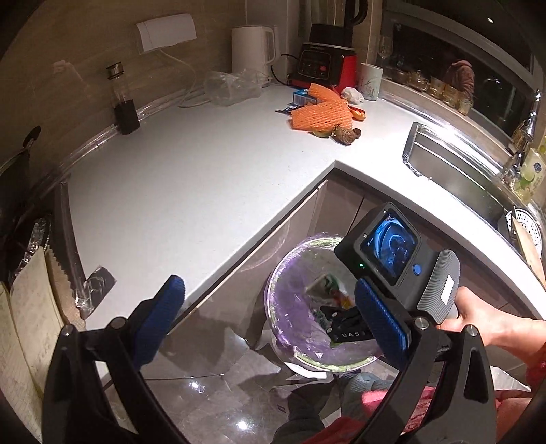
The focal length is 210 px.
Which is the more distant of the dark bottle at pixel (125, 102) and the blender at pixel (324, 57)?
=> blender
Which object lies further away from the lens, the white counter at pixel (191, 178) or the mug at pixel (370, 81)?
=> mug
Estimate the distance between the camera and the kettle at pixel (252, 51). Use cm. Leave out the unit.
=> 54.4
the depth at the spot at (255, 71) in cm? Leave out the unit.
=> 54.6
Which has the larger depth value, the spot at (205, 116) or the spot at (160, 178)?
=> spot at (205, 116)
